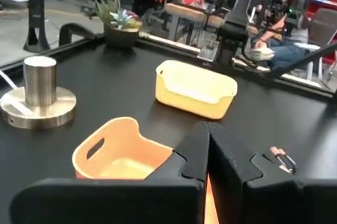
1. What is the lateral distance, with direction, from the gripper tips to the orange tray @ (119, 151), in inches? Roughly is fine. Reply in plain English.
Looks like 4 inches left.
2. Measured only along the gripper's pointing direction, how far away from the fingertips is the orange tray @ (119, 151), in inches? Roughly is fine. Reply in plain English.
Roughly 6 inches.
